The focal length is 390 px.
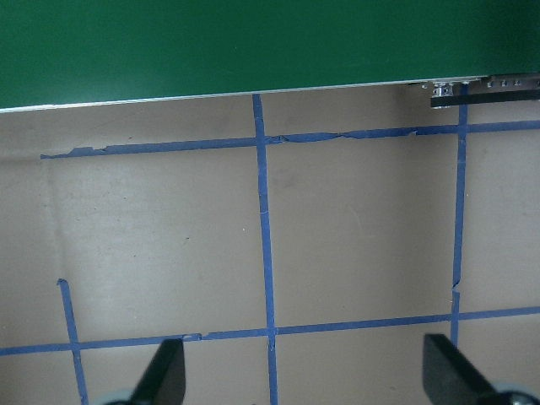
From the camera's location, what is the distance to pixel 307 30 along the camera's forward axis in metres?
0.362

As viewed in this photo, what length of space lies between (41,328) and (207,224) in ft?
0.804

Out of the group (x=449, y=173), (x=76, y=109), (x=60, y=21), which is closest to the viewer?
(x=60, y=21)

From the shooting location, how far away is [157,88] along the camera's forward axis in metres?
0.365

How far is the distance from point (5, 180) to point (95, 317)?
193 mm

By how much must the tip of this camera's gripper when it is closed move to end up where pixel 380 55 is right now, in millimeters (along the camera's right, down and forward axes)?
(91, -196, 209)

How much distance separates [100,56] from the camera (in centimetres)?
35.8

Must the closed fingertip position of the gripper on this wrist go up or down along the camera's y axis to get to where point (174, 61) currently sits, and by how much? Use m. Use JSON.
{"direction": "up", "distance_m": 0.188}

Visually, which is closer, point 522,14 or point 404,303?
point 522,14

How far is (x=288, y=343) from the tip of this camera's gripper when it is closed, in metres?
0.367

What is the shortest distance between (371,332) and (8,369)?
1.527 ft

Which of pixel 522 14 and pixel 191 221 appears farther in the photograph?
pixel 191 221

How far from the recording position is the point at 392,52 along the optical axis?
369 millimetres

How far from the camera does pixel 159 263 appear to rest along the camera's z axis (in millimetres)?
476

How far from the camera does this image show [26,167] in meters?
0.445

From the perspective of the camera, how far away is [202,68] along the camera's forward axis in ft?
1.193

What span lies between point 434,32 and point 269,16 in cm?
15.5

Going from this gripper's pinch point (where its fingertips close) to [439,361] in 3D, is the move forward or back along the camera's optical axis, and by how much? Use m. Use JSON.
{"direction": "back", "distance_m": 0.030}

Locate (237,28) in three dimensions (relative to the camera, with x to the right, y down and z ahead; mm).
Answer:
(-31, -160, 359)

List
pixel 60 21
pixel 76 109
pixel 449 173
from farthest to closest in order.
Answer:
pixel 449 173 > pixel 76 109 > pixel 60 21

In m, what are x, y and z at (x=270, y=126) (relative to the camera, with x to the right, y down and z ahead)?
(-0.002, -0.088, 0.451)

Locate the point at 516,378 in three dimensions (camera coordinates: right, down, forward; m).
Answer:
(0.334, 0.240, 0.532)

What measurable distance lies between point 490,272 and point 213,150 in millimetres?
381

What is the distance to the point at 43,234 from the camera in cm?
46.1

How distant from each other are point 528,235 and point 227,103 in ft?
1.336

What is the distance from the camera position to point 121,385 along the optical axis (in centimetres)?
50.5

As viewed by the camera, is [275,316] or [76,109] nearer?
[76,109]
